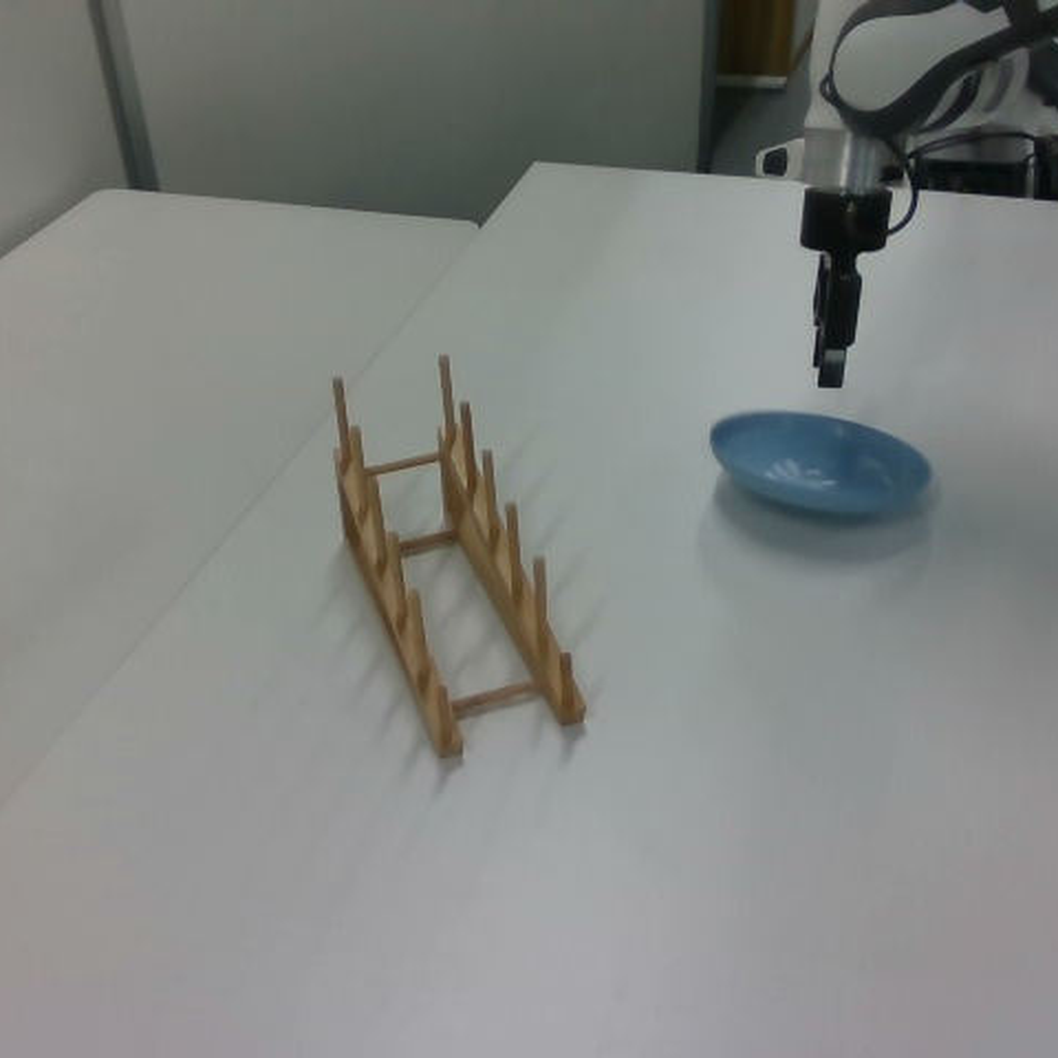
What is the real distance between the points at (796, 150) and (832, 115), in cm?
5.0
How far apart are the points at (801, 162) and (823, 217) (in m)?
0.053
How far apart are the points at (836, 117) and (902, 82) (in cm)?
14.0
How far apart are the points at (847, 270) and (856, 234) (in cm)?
3.1
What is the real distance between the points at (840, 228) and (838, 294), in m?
0.061
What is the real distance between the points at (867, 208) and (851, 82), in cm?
16.1
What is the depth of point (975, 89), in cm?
103.6
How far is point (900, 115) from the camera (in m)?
1.017
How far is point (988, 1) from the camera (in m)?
0.952
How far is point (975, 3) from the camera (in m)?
0.958
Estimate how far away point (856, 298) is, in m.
1.158
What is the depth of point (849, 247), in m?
1.173
